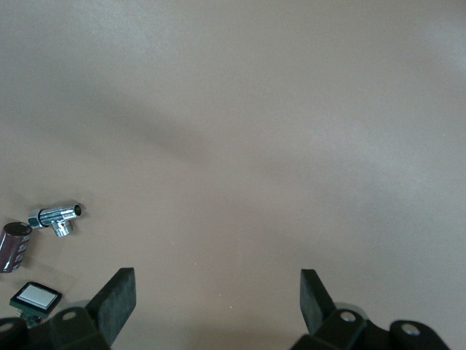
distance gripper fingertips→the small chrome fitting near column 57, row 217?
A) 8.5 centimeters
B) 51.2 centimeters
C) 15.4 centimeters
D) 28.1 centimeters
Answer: D
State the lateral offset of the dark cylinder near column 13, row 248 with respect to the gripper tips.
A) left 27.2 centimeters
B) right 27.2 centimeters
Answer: A
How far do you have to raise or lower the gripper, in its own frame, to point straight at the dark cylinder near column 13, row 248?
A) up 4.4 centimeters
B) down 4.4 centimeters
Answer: B
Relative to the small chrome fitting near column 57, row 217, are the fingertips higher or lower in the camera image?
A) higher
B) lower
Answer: B
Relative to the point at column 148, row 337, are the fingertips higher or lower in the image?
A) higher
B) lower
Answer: A
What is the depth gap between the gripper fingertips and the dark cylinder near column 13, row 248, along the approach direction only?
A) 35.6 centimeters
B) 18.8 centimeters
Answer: B
